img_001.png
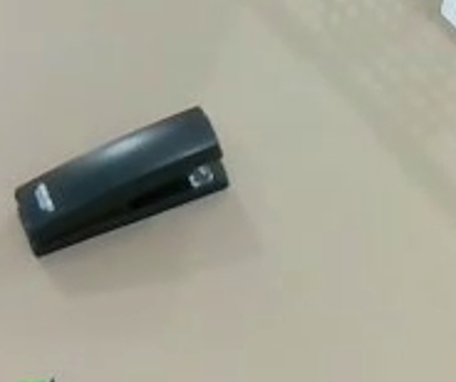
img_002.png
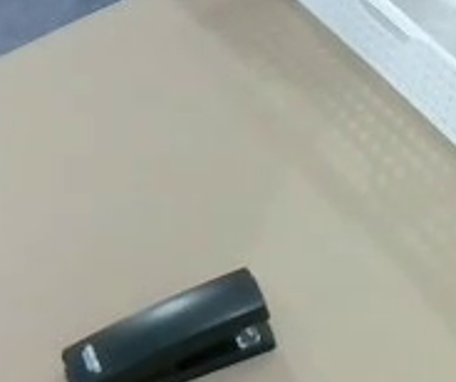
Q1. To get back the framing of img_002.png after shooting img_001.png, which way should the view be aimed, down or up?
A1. Up.

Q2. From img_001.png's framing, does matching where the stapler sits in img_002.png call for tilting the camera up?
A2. Yes.

